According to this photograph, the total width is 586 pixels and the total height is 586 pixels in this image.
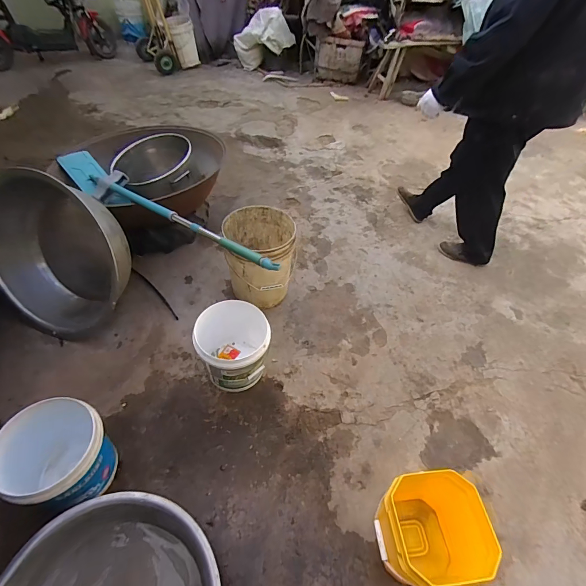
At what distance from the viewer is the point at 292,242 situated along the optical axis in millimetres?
1444

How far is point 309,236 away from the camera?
200.6cm

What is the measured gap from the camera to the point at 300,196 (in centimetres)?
224.5

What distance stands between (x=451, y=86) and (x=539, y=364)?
3.950 feet

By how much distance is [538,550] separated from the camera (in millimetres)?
1055

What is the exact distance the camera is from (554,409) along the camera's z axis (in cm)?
137.2

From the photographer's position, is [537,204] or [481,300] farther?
[537,204]

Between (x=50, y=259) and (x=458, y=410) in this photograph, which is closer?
(x=458, y=410)

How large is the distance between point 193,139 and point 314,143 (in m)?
1.251

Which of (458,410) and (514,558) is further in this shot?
(458,410)

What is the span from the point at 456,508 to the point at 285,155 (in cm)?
234.6

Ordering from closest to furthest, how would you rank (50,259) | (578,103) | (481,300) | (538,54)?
(538,54), (578,103), (50,259), (481,300)

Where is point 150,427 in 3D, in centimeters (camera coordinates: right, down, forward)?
(-50.8, 48.0, 125.2)

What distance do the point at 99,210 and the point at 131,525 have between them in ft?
3.392

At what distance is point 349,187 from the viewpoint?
236.7 centimetres

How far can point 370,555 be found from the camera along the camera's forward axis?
102.1 cm

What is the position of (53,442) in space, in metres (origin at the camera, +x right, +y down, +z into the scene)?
(-0.771, 0.482, 1.130)

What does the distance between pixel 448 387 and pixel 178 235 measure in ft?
4.790

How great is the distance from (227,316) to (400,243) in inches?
43.54

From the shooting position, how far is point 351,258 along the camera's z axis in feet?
6.241

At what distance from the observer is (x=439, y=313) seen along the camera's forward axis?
1.683 m

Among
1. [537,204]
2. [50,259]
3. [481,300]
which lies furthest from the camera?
[537,204]

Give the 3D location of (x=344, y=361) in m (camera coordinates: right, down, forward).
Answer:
(0.218, 0.286, 1.458)
